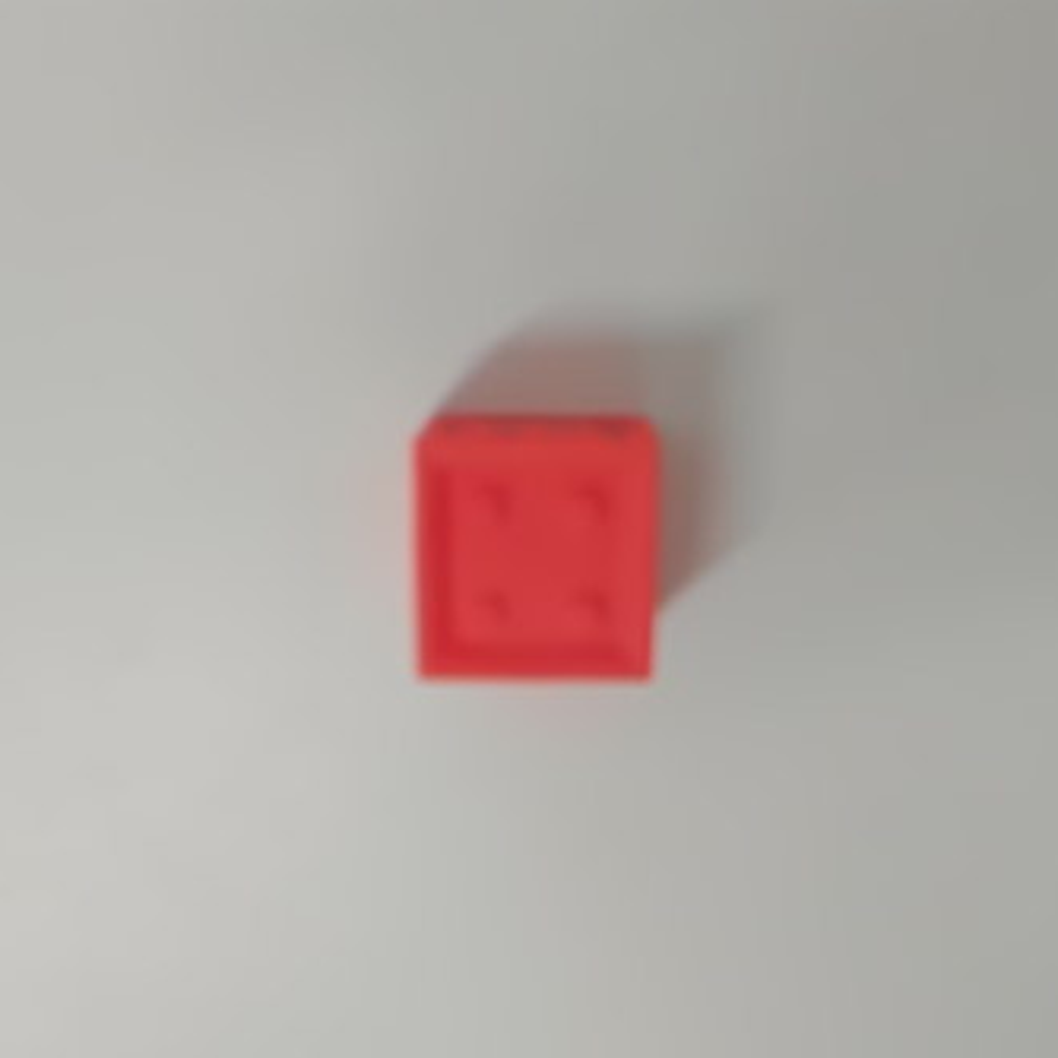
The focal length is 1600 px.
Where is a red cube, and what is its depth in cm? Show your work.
Location: (536, 508)
Edges: (536, 419), (536, 676)
Span in the image = 676 - 419 = 257 px
Actual span ~ 5.8 cm
Depth = focal length * actual span / span in the image = 1600 * 5.8 / 257 = 36.1 cm
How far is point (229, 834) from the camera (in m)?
0.427
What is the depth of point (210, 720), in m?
0.418
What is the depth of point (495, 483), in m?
0.351
